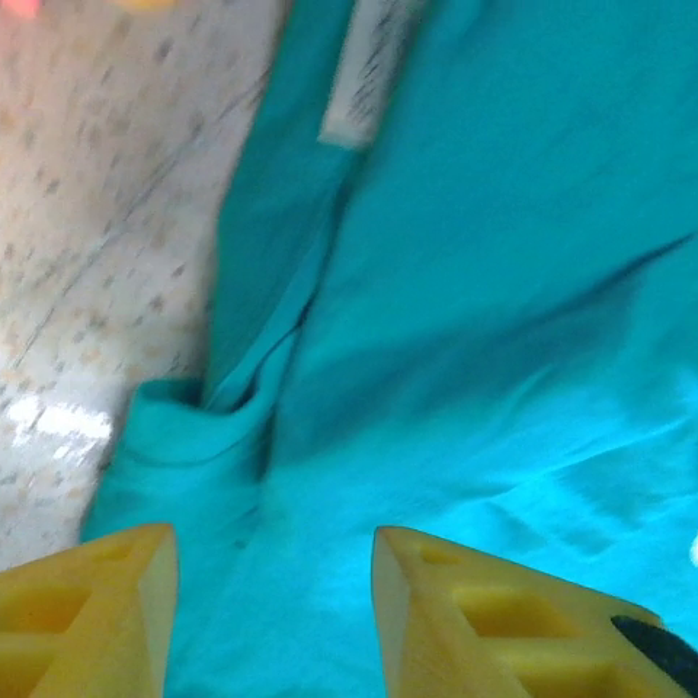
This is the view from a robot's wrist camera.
Identify whether the white label at (x=380, y=29) is left or right of the gripper in the image.

right

Based on the wrist camera, what up or down move of the end effector aligns it with the white label at (x=380, y=29), in inches?

3.1 up

